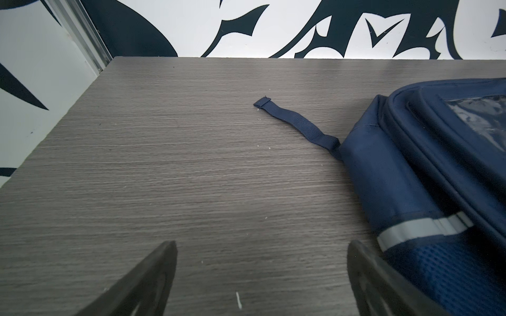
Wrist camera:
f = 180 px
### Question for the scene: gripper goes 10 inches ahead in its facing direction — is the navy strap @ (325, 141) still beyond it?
no

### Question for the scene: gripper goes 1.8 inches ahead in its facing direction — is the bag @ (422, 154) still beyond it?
yes

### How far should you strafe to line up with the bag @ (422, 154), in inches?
5.4 inches to the right

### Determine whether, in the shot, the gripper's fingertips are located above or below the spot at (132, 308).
above

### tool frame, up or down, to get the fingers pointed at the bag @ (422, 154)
up

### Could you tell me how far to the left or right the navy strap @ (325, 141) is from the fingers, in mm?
91 millimetres to the right

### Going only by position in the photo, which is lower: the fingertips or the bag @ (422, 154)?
the fingertips

